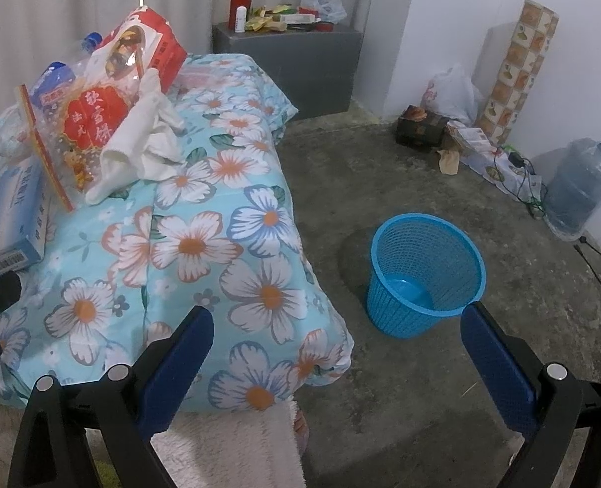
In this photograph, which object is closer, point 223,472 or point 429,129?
point 223,472

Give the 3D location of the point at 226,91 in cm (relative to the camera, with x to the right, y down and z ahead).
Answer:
(-11.3, -21.9, 40.0)

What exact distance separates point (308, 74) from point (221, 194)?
1.050 metres

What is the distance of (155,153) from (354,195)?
808 millimetres

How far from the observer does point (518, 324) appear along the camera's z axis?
2.302 ft

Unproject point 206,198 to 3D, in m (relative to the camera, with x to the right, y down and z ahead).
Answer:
(-0.083, -0.039, 0.258)

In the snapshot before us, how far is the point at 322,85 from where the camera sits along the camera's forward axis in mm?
1165

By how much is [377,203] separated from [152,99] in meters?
0.824

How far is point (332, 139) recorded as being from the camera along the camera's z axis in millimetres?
1189

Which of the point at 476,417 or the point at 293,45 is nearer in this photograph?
the point at 476,417

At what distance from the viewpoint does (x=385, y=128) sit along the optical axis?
1.279 meters

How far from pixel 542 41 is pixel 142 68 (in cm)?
137.4

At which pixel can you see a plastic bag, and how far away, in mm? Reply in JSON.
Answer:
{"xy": [321, 0], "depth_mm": 1043}

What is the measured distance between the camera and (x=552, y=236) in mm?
925

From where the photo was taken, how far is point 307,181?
3.350 ft

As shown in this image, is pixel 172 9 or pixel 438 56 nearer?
pixel 172 9

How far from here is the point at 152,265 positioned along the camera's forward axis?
0.213 meters

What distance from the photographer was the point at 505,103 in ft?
3.315

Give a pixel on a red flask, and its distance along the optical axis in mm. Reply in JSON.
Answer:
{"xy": [240, 3], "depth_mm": 877}
